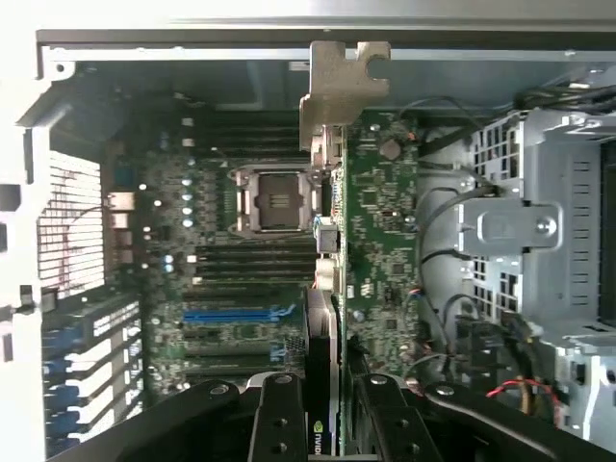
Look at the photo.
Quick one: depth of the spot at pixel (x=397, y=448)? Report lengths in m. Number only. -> 0.073
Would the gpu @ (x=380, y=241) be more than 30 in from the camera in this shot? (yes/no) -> No.
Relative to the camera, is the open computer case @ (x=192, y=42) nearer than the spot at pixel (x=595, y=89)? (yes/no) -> Yes.
